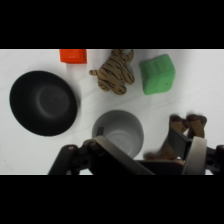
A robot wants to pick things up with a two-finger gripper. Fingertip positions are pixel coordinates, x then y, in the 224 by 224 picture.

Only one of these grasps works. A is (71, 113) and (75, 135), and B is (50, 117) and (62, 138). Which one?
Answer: B

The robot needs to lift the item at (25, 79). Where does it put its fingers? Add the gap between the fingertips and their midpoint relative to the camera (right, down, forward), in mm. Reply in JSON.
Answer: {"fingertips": [[32, 63], [39, 91]], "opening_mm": 75, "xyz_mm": [-208, -97, 331]}

